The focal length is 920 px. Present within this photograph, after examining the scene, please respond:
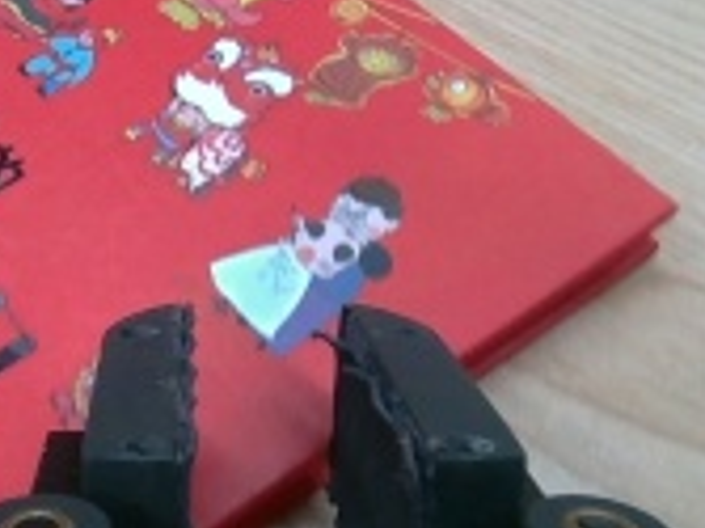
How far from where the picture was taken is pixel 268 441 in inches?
4.43

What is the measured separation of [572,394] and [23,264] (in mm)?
78

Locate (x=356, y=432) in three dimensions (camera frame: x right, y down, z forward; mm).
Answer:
(0, 16, 86)

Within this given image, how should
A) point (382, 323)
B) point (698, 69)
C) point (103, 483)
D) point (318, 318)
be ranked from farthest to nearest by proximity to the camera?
point (698, 69)
point (318, 318)
point (382, 323)
point (103, 483)

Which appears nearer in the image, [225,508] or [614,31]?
[225,508]

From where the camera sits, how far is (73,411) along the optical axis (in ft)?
0.37

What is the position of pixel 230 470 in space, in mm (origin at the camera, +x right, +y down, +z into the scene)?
(-15, 25, 110)

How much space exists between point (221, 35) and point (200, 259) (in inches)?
1.77

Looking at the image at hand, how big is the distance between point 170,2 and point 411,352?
0.10m

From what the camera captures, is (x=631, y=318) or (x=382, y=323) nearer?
(x=382, y=323)

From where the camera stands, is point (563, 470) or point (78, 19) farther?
point (78, 19)

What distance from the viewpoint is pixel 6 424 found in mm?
111

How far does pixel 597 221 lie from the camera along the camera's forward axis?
134 millimetres

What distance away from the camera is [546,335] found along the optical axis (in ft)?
0.45

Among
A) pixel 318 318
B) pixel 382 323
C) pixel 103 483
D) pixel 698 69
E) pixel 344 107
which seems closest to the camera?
pixel 103 483

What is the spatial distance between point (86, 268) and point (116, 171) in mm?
18

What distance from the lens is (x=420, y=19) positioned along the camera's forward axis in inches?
6.15

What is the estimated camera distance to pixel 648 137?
15.8 cm

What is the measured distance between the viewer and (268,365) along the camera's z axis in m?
0.12

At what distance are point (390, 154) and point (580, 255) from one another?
30mm

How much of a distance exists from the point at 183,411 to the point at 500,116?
8.5cm

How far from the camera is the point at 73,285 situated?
12.4 centimetres

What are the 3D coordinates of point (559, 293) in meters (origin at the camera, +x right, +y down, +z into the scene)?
(0.027, 0.004, 0.128)
